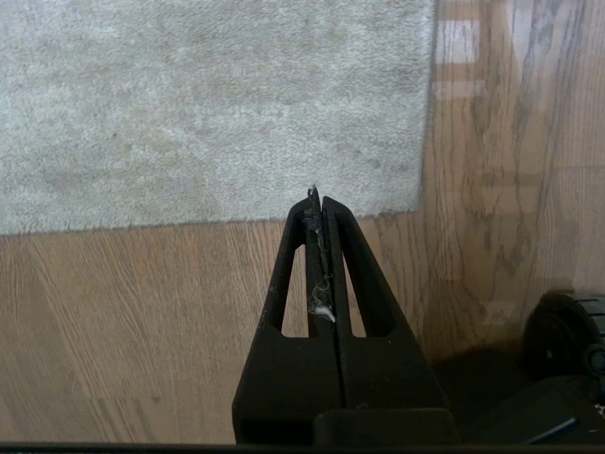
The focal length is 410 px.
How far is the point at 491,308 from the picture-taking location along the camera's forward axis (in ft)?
1.797

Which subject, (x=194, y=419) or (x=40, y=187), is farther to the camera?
(x=194, y=419)

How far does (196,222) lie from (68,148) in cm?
16.5

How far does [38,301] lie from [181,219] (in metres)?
0.255

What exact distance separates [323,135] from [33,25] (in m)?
0.313

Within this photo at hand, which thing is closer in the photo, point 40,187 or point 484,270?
point 40,187

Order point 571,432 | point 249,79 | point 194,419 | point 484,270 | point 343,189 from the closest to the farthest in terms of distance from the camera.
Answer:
1. point 571,432
2. point 249,79
3. point 343,189
4. point 484,270
5. point 194,419

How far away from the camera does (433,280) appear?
52.9 centimetres

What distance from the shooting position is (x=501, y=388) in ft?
1.564

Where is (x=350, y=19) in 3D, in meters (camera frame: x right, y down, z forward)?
(0.045, -0.200, 0.398)

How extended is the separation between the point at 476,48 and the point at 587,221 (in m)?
0.251

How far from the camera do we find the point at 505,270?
0.525 m

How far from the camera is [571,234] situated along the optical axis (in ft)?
1.659

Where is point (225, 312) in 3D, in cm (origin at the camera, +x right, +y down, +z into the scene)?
(-10.6, 11.7, 54.4)

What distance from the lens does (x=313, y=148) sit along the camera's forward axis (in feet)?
1.455

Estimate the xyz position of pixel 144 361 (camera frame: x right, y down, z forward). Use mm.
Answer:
(-233, 198, 579)

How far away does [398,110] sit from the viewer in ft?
1.409

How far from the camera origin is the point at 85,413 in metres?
0.628

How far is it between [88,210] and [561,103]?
0.546 meters

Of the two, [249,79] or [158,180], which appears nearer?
[249,79]

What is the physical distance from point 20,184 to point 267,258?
1.006ft

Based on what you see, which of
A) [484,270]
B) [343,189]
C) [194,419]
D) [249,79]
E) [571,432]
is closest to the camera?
[571,432]

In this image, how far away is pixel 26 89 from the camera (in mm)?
418
